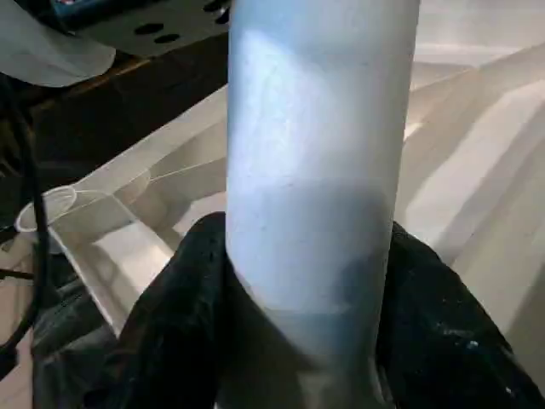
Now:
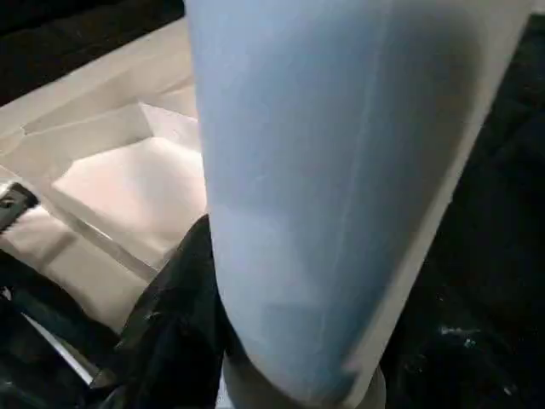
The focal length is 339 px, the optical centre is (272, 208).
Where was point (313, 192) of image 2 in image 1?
out of view
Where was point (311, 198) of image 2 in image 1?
out of view
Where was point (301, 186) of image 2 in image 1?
out of view
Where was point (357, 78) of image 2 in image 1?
out of view
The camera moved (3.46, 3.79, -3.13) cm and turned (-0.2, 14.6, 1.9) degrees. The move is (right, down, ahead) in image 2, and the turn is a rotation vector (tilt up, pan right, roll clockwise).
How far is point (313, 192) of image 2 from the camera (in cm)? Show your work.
In image 1: out of view, so can't triangulate
Estimated depth ≈ 4.8 cm
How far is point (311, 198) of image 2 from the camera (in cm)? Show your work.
In image 1: out of view, so can't triangulate
Estimated depth ≈ 4.8 cm
